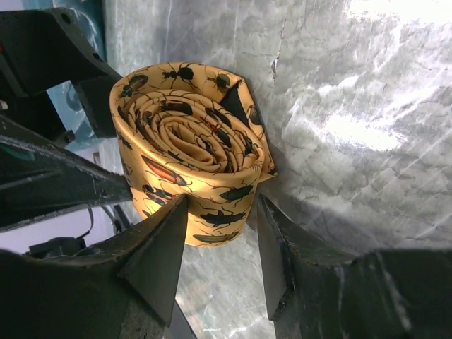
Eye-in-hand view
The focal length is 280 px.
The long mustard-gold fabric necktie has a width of 7.8 cm.
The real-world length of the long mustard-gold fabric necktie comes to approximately 11.0 cm.
